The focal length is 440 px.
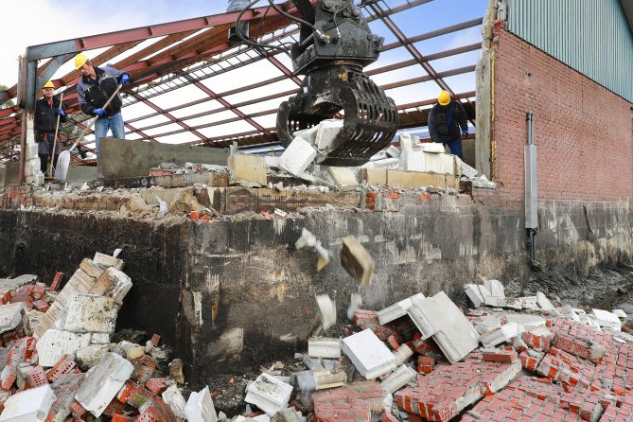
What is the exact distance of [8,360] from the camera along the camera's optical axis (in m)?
3.38

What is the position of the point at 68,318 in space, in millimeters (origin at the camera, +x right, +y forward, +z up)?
(-1835, 3168, -794)

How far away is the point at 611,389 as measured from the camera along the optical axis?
11.9ft

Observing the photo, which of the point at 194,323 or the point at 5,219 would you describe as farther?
the point at 5,219

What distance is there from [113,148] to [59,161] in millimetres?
1828

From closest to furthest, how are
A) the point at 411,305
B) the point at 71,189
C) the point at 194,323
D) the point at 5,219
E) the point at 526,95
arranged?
the point at 194,323, the point at 411,305, the point at 71,189, the point at 5,219, the point at 526,95

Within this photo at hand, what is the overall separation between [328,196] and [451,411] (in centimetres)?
201

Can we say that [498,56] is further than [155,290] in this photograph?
Yes

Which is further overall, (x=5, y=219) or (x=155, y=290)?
(x=5, y=219)

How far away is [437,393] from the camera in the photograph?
10.4 ft

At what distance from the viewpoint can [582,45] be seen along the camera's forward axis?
31.8 ft

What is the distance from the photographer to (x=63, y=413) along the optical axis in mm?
2644

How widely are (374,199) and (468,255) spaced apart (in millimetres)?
2064

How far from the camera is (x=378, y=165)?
5533 mm

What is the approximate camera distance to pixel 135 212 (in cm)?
375

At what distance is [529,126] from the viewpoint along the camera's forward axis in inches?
289

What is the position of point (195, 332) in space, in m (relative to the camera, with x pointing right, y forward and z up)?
(-0.83, 2.98, -0.83)

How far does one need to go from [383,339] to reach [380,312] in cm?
23

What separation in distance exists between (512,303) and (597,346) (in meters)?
1.53

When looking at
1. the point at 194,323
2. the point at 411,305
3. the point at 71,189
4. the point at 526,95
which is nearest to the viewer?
the point at 194,323

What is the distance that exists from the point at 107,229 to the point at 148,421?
2009 mm

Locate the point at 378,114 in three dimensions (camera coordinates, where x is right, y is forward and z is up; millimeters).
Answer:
(657, 4758, 1040)

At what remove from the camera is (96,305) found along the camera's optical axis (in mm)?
3294
